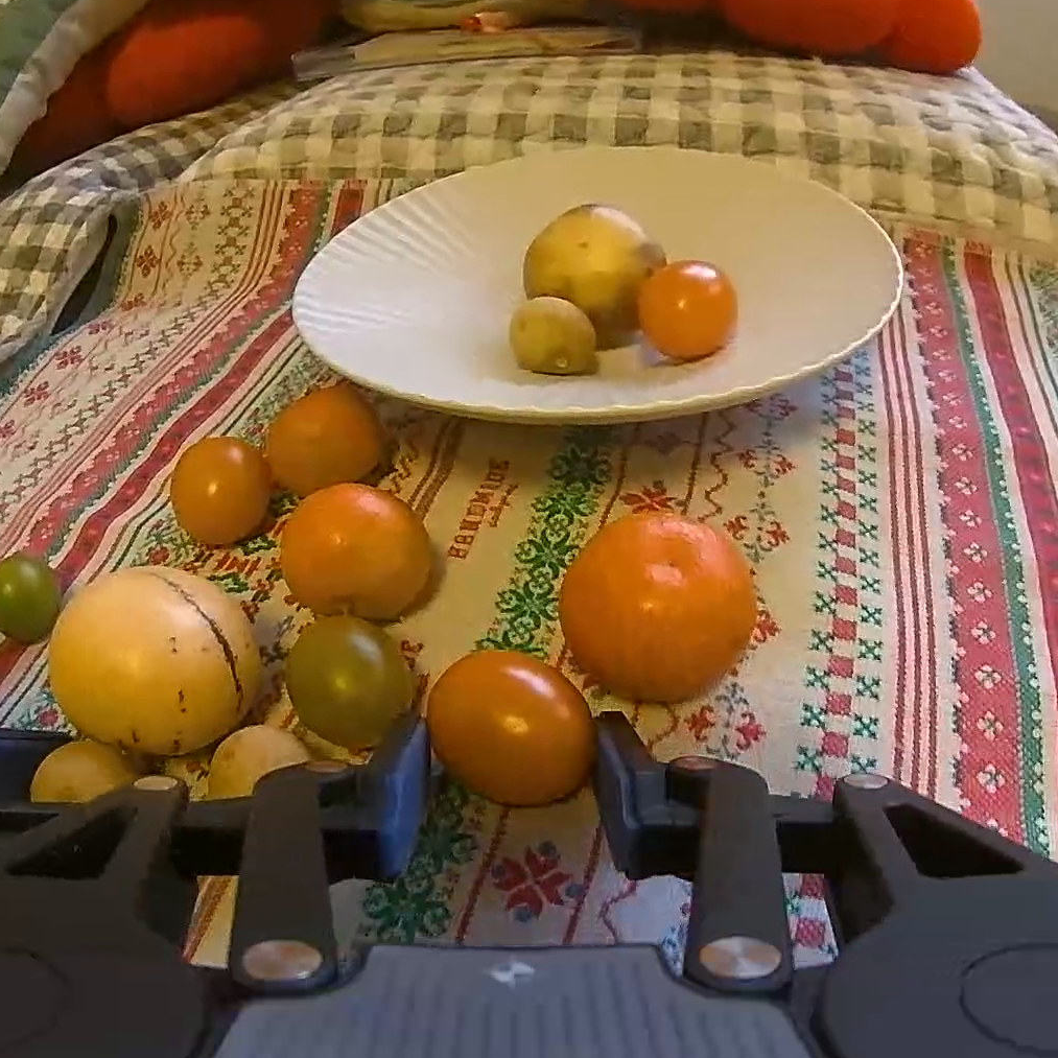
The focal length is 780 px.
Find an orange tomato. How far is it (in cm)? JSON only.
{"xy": [511, 726], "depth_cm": 13.6}
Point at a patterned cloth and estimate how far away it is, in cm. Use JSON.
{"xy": [1038, 574], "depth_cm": 18.9}
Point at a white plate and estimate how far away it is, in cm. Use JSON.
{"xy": [412, 313], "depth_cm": 27.8}
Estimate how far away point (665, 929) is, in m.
0.14
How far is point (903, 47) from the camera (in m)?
0.37
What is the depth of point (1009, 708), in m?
0.16
